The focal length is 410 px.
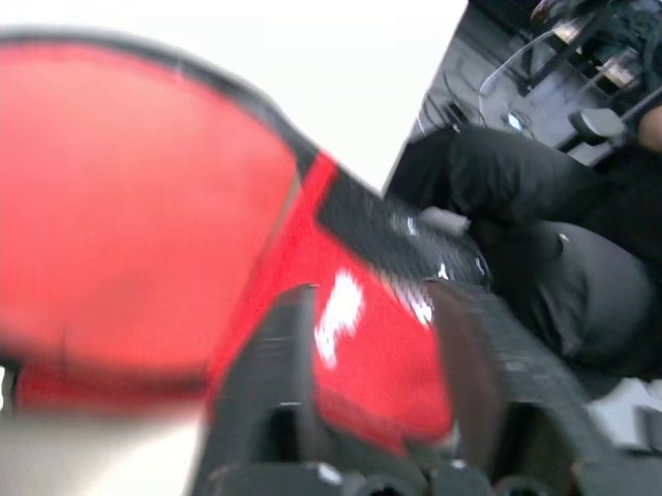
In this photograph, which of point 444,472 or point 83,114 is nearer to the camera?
point 444,472

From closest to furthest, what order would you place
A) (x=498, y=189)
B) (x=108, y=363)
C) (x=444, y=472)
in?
1. (x=444, y=472)
2. (x=108, y=363)
3. (x=498, y=189)

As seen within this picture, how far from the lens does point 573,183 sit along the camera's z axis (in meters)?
0.817

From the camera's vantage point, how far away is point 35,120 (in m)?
0.168

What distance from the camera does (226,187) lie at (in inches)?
7.44

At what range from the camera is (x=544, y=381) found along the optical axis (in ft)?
0.208

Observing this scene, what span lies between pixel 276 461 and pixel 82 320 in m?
0.115

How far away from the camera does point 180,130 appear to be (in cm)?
18.9

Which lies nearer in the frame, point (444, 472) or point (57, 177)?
point (444, 472)

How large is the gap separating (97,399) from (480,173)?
772 millimetres

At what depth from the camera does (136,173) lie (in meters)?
0.170

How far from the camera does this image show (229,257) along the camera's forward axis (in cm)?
17.8

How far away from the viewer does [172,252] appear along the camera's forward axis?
0.166 metres

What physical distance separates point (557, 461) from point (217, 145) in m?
0.185

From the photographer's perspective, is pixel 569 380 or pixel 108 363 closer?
pixel 569 380

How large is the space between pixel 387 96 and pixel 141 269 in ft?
0.813

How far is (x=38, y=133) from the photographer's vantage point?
0.540 feet

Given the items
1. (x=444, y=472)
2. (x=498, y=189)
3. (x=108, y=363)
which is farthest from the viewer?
(x=498, y=189)

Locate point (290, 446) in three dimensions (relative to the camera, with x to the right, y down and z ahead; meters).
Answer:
(-0.006, 0.031, 0.064)

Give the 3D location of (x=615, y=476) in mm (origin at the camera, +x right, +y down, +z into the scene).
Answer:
(32, 26, 46)

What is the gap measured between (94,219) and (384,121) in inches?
8.65

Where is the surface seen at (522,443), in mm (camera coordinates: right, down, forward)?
(30, 30, 62)
